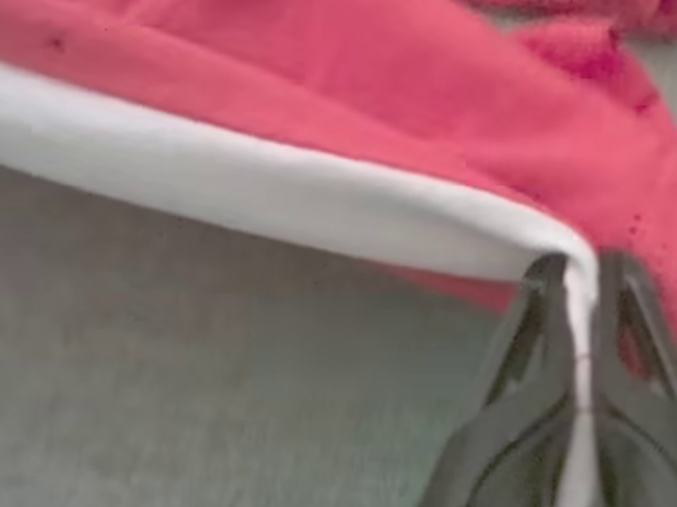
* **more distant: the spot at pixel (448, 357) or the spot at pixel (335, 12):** the spot at pixel (335, 12)
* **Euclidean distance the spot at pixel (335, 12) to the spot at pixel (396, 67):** 2.1 centimeters
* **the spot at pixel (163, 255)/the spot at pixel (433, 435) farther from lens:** the spot at pixel (163, 255)
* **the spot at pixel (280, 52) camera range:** 18.9 centimeters
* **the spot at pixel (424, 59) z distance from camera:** 16.8 centimeters
